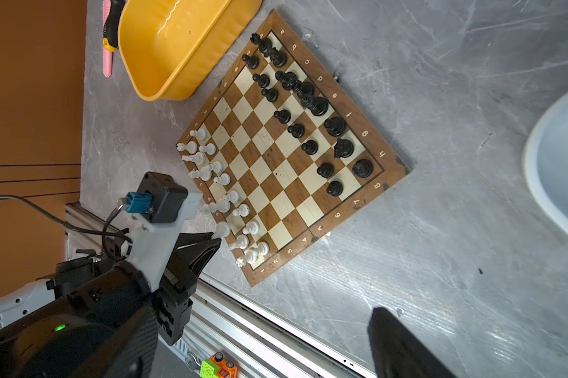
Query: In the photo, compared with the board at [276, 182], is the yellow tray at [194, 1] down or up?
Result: Up.
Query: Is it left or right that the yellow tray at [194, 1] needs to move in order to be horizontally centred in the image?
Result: Right.
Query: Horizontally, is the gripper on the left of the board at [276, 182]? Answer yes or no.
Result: Yes.
